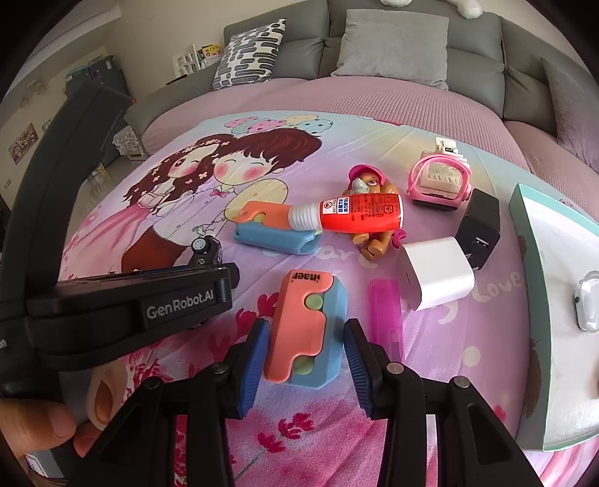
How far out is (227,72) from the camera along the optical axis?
78.1cm

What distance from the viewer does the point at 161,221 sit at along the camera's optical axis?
23.1cm

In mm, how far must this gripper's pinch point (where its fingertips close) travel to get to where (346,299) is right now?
29

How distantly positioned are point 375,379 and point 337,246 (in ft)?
0.38

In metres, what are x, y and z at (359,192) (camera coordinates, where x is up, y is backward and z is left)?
(0.054, -0.165, -0.043)

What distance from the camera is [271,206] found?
0.18m

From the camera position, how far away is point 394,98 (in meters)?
0.38

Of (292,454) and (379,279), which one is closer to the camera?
(292,454)

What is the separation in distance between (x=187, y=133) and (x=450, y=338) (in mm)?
590

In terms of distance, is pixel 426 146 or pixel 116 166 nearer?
pixel 426 146

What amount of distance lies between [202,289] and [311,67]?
3.685 feet

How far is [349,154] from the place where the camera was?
0.793ft

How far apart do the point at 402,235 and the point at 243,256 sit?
0.12m

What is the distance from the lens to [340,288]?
131 millimetres

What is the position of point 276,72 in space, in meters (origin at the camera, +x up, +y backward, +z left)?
(0.902, -0.798, 0.128)

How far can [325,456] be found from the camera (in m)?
0.09

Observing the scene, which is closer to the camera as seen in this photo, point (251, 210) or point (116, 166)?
point (251, 210)

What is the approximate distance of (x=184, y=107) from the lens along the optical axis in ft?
2.56

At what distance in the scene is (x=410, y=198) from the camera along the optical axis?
0.19 metres

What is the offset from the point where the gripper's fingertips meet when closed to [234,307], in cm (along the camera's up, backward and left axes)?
(0.7, -2.4, 4.9)

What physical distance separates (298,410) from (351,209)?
4.78 inches

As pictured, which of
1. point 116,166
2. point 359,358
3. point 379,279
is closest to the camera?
point 359,358

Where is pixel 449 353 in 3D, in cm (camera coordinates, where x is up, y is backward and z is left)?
(-5.4, -11.2, -8.8)

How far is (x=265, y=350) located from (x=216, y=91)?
1274mm

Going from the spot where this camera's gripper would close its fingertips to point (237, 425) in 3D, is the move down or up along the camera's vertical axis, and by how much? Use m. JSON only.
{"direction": "down", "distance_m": 0.056}

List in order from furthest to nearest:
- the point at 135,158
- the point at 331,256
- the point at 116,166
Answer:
the point at 116,166 > the point at 135,158 > the point at 331,256

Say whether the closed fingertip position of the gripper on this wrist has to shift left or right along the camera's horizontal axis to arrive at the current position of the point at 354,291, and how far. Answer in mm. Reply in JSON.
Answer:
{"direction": "right", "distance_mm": 33}
